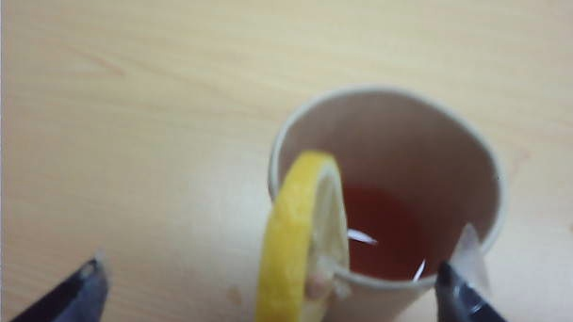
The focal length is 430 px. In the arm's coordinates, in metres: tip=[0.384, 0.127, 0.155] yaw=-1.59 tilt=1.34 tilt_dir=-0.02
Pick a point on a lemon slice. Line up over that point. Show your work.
Lemon slice: pixel (299, 241)
Where the gripper would land: (267, 277)
Gap right in the image ~ 0.006 m
Gap up in the image ~ 0.003 m
Image right, in the arm's axes = (cos(yaw), sin(yaw)) = (cos(-1.59), sin(-1.59)) = (-0.019, -1.000)
Image up, in the arm's axes = (-sin(yaw), cos(yaw)) = (1.000, -0.019)
Move = gap right * image right + gap up * image up = 0.006 * (-0.019, -1.000) + 0.003 * (1.000, -0.019) = (0.003, -0.006) m
Goal = tip + move = (0.384, 0.127) + (0.003, -0.006) = (0.387, 0.121) m
Distance to move = sqrt(0.003**2 + (-0.006)**2) = 0.007 m
Lined up to begin with (within 0.02 m)? 0.007 < 0.02, so yes
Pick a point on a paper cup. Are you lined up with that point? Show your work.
Paper cup: pixel (387, 187)
Where the gripper would land: (267, 277)
Gap right in the image ~ 0.044 m
Gap up in the image ~ 0.072 m
Image right, in the arm's axes = (cos(yaw), sin(yaw)) = (cos(-1.59), sin(-1.59)) = (-0.019, -1.000)
Image up, in the arm's axes = (-sin(yaw), cos(yaw)) = (1.000, -0.019)
Move = gap right * image right + gap up * image up = 0.044 * (-0.019, -1.000) + 0.072 * (1.000, -0.019) = (0.071, -0.045) m
Goal = tip + move = (0.384, 0.127) + (0.071, -0.045) = (0.455, 0.082) m
Distance to move = sqrt(0.071**2 + (-0.045)**2) = 0.084 m
Lined up (within 0.02 m)? 0.084 >= 0.02, so no
